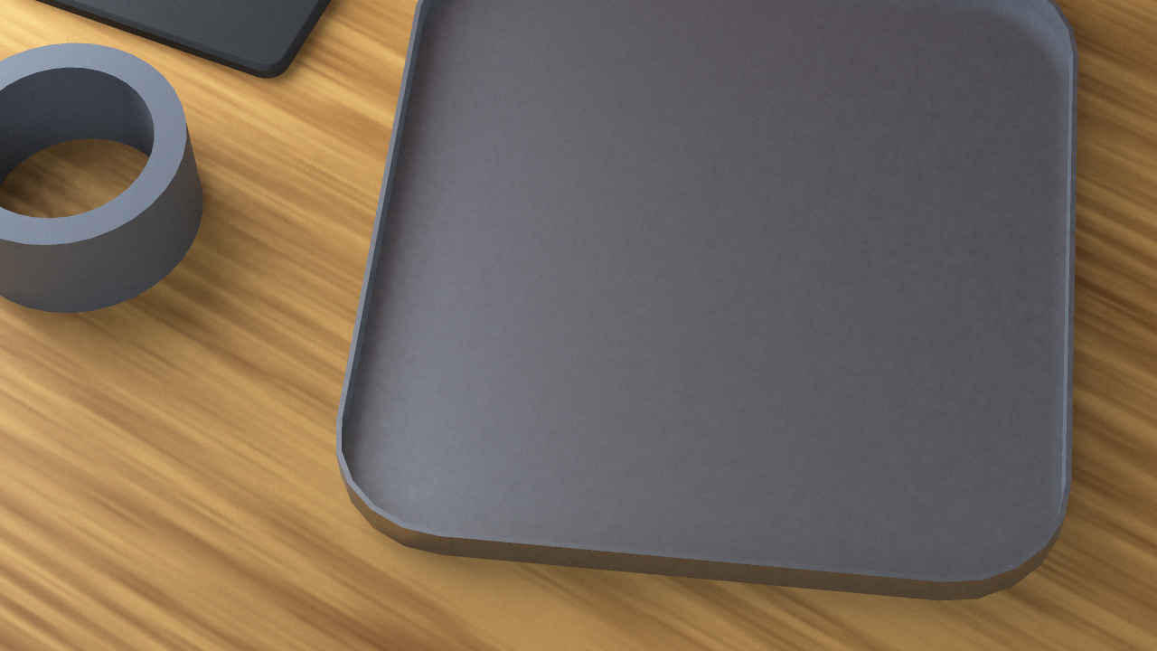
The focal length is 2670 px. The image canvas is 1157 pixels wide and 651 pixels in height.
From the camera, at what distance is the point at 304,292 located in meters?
1.089

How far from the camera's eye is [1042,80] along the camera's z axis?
113.7 cm

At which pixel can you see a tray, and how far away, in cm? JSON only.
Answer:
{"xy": [725, 291], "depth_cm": 108.1}

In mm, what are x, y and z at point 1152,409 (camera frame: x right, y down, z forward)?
(226, 33, 1050)

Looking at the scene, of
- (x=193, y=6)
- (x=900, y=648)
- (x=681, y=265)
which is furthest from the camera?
(x=193, y=6)

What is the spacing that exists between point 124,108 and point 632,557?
293mm

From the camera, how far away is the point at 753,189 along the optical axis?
1.109 metres

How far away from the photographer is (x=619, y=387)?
3.468 feet

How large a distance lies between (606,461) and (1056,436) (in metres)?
0.176

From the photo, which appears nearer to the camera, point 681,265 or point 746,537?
point 746,537

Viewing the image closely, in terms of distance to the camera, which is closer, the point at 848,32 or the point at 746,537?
the point at 746,537

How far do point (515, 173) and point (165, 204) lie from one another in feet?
0.486

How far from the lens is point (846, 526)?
1021 mm

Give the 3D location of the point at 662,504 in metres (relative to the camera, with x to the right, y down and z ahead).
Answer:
(0.032, 0.069, 1.028)

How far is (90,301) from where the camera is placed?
1.081m

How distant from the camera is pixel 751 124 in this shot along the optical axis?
3.699ft

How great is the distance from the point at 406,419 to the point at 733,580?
0.145 m

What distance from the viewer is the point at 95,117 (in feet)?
3.682
